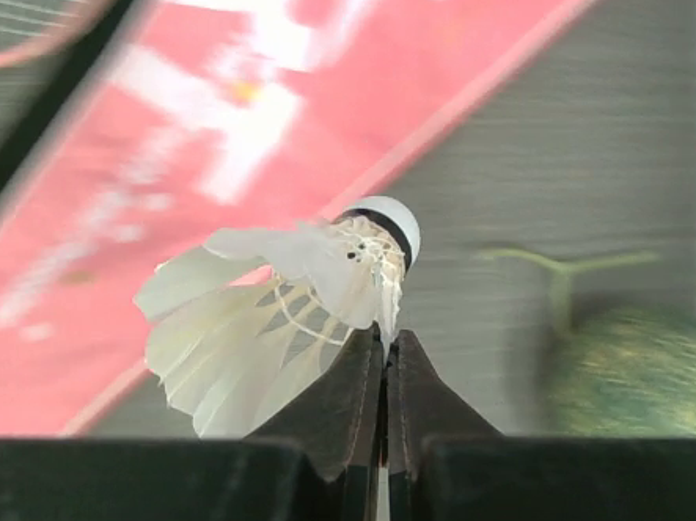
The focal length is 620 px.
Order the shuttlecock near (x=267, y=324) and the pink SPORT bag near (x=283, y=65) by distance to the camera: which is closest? The shuttlecock
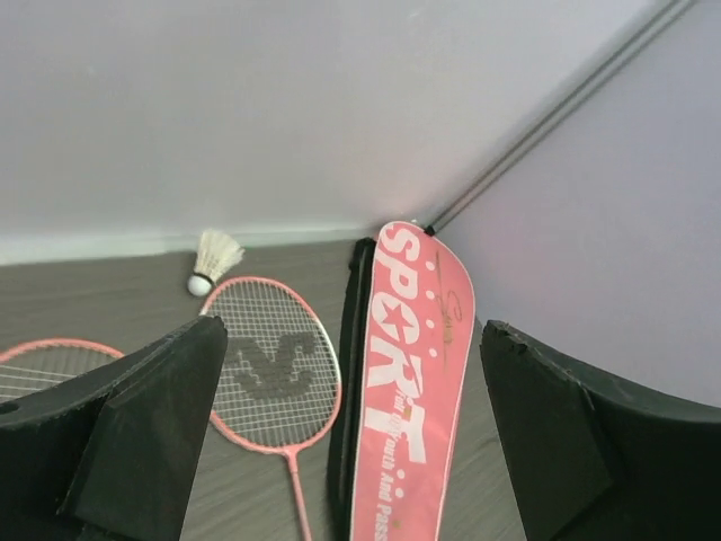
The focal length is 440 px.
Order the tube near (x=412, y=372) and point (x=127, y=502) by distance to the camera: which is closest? Point (x=127, y=502)
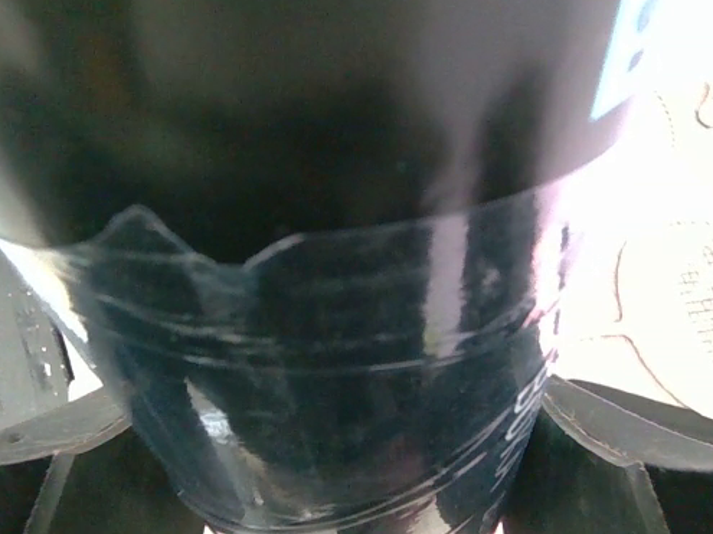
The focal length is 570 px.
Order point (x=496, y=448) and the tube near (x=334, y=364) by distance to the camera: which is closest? The tube near (x=334, y=364)
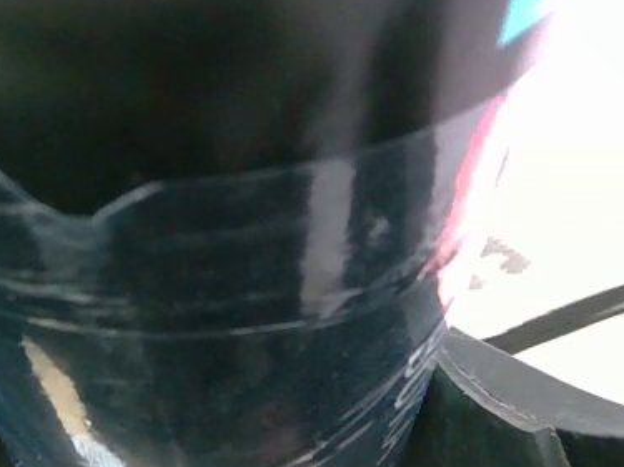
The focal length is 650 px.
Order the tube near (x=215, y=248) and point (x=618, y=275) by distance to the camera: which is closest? The tube near (x=215, y=248)
